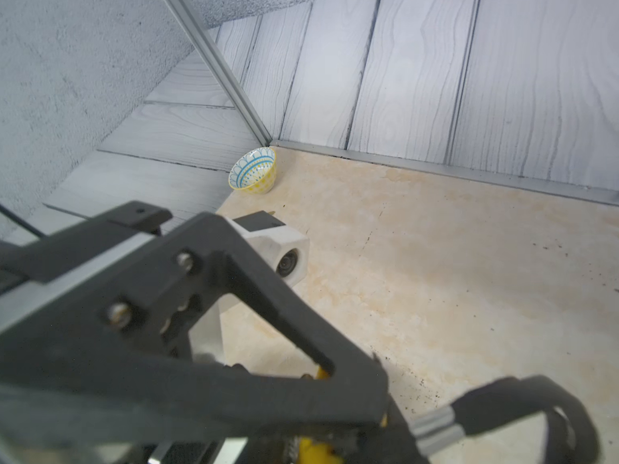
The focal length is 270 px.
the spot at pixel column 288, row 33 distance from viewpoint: 49.3 cm
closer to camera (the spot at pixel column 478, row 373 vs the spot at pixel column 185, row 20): The spot at pixel column 478, row 373
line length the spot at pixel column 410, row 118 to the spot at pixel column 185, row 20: 47.4 cm
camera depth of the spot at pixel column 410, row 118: 45.7 cm
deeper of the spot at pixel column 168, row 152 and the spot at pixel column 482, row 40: The spot at pixel column 168, row 152
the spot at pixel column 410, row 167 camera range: 49.0 cm
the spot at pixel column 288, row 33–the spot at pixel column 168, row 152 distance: 34.5 cm
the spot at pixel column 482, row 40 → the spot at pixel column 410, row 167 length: 19.9 cm
